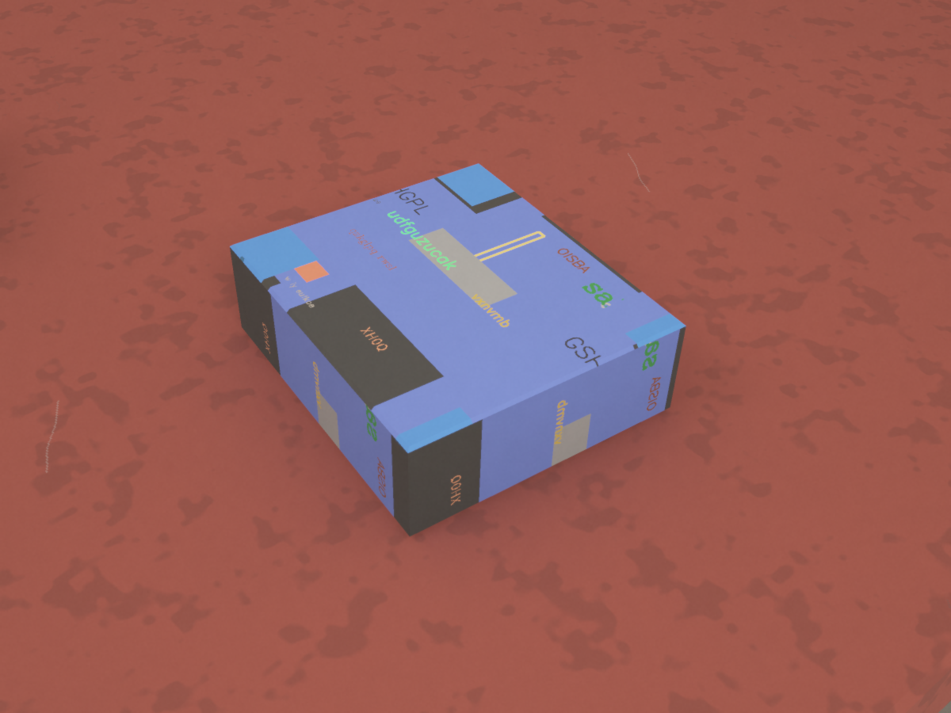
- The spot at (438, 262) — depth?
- 10.4 inches.
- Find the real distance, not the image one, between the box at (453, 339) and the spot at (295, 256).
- 1.9 inches.
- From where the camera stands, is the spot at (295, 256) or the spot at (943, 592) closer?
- The spot at (943, 592).
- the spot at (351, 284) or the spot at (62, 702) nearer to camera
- The spot at (62, 702).
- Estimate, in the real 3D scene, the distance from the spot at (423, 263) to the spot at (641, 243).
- 3.3 inches.
